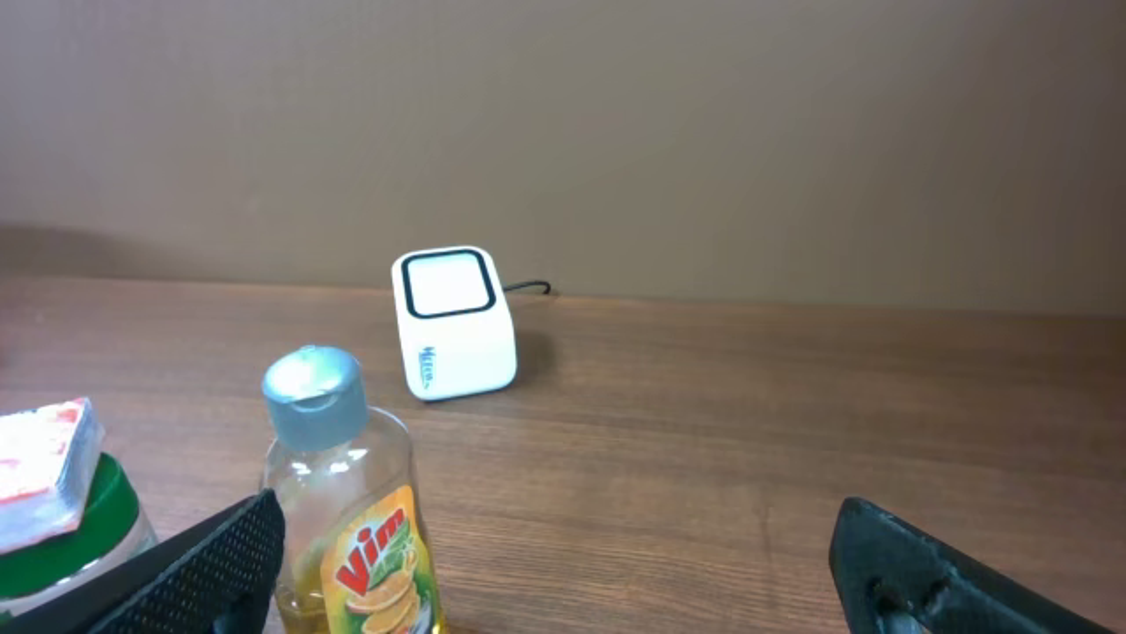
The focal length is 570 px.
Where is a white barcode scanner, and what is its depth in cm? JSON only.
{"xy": [451, 307], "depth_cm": 46.4}
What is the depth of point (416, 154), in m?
0.600
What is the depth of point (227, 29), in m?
0.572
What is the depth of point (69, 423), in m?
0.255
